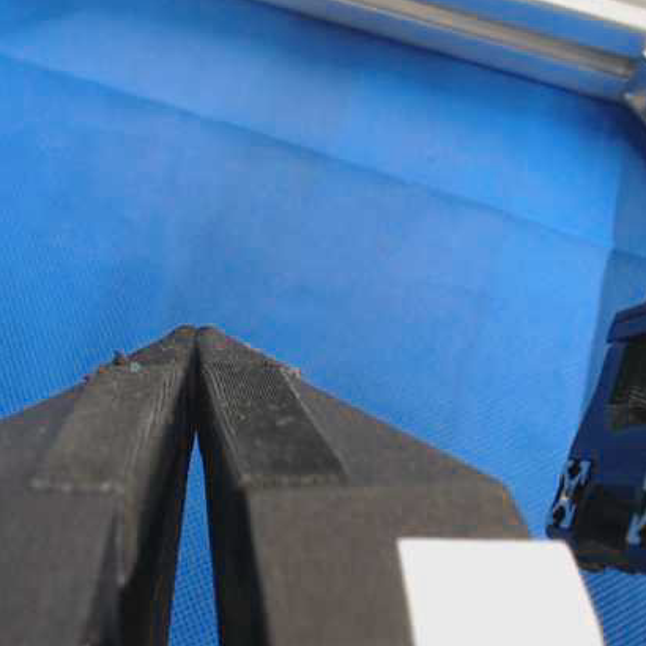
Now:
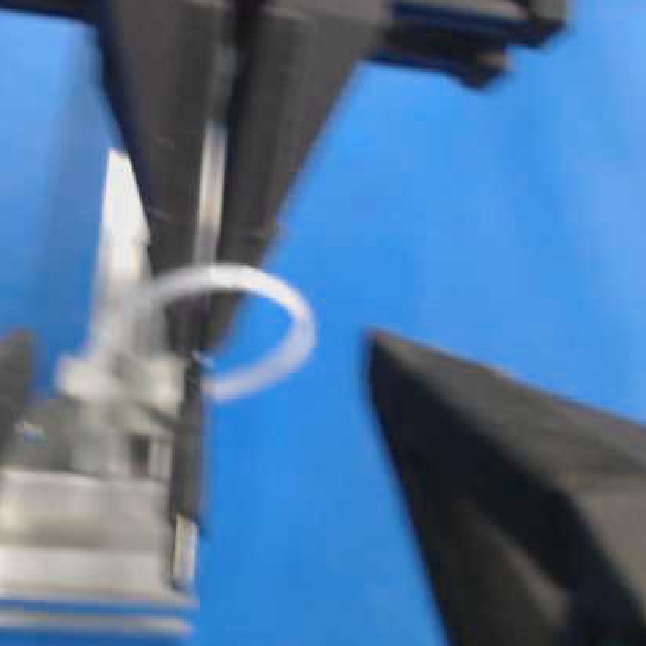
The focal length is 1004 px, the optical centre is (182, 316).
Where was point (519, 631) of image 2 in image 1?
on the gripper
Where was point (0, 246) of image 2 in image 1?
out of view
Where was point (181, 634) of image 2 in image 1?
out of view
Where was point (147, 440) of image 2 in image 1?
out of view
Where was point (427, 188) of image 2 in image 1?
out of view
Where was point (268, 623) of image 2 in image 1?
out of view
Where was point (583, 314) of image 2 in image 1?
out of view
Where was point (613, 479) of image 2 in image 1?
on the gripper
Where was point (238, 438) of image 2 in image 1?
out of view
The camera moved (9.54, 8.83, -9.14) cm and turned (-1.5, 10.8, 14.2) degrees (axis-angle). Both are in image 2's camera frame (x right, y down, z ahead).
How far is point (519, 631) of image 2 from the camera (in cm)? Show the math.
Match in image 1: it moves with the camera, so can't triangulate
Estimated depth ≈ 11.3 cm
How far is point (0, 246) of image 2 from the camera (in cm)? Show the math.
Match in image 1: out of view, so can't triangulate
Estimated depth ≈ 30.7 cm
